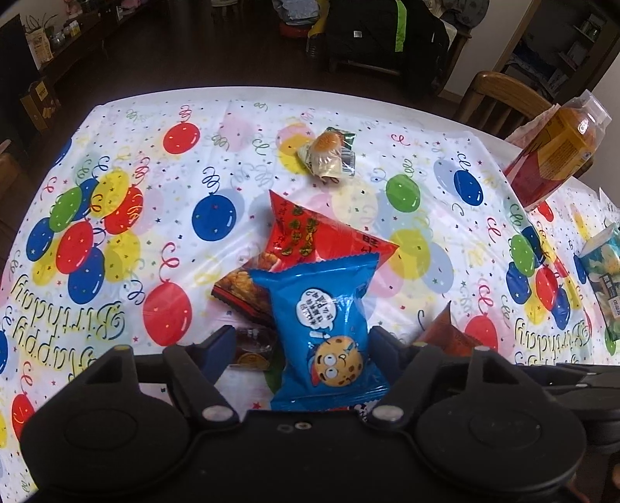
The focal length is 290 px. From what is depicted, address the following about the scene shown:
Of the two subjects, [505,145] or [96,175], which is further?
[505,145]

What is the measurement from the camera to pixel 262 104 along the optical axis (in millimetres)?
295

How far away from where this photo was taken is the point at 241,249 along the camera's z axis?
0.224 m

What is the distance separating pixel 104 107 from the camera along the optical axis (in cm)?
27.6

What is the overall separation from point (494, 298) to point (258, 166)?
0.856ft

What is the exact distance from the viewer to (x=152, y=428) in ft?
0.160

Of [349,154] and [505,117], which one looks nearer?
[349,154]

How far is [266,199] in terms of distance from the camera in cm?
24.5

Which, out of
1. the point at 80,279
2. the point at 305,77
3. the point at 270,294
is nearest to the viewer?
the point at 270,294

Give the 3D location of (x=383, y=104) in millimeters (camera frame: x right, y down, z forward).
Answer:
(104, -209, 328)

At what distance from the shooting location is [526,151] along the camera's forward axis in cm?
25.3

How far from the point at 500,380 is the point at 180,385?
0.095 meters

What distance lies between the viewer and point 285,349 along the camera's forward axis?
0.136 m

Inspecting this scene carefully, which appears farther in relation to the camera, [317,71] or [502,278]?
[317,71]

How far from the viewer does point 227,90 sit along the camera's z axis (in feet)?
0.997

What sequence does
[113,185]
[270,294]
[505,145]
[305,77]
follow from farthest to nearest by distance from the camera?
[305,77] → [505,145] → [113,185] → [270,294]

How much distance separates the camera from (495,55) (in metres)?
1.217

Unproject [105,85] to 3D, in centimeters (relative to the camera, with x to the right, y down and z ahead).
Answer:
(-134.6, -120.4, 132.3)

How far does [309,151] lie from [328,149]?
21mm

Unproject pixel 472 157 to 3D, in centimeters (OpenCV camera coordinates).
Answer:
(21.4, -13.5, 30.4)

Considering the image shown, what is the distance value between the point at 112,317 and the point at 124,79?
6.643 feet

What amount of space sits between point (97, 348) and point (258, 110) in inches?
11.27

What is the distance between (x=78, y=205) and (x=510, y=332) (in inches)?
17.41
